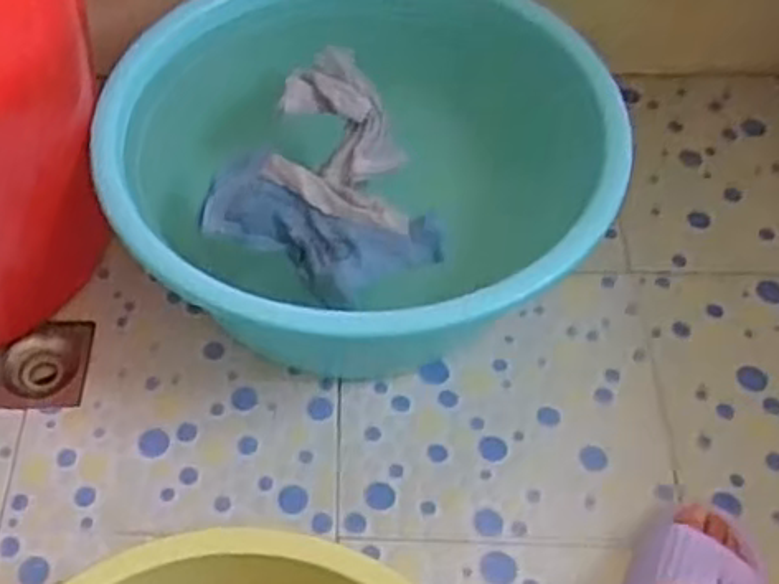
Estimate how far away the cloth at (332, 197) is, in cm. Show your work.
Endpoints: (321, 50), (435, 264)
Physical size ≈ 21.6 cm
Size in pixels = √((435 - 321)² + (264 - 50)²) = 242 px
Focal length ≈ 980 px
Distance from the camera = focal length · physical size / size in pixels = 980 · 21.6 / 242 = 87.5 cm
